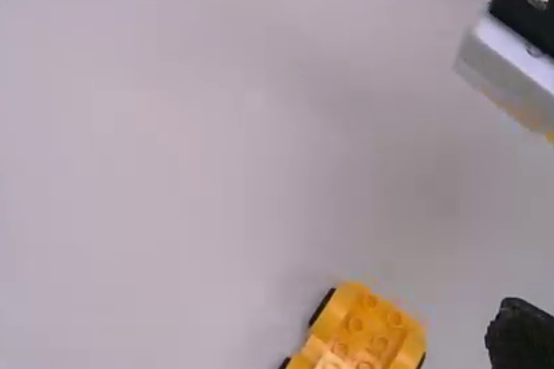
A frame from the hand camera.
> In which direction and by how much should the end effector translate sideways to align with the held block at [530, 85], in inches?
right by 3.5 in
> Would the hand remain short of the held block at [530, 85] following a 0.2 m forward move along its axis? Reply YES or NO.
NO
